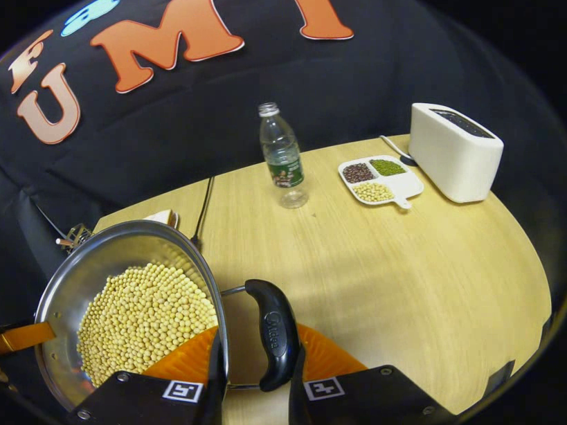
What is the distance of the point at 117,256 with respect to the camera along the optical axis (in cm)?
20.5

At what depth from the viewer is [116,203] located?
2.072 feet

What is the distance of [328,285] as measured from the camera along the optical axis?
29.5 cm

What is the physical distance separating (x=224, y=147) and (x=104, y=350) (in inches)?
23.52

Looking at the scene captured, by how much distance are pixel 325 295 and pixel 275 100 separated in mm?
524

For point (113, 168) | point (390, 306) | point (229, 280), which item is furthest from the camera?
point (113, 168)

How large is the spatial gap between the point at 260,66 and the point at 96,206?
2.518ft

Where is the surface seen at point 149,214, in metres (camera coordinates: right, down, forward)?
(-0.359, 0.002, 0.518)

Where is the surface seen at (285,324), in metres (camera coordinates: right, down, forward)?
(0.003, 0.070, 0.109)

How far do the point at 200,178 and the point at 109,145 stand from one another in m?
0.325

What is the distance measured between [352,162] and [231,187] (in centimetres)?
29.9

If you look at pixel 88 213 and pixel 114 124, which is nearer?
pixel 114 124

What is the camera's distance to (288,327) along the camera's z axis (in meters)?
0.108

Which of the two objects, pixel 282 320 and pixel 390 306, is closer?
pixel 282 320

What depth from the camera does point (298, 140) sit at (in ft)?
2.020

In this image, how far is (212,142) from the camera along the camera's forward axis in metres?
0.573

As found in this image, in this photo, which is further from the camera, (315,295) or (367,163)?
(367,163)

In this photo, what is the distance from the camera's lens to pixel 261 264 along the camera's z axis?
34.7cm

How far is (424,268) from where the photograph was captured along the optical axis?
276mm

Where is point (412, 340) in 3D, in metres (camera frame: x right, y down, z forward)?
(0.174, 0.175, 0.200)

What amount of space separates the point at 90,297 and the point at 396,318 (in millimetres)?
406

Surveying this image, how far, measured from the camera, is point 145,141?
0.517 metres

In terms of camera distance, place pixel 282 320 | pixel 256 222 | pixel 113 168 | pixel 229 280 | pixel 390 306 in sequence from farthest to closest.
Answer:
pixel 113 168
pixel 256 222
pixel 229 280
pixel 390 306
pixel 282 320
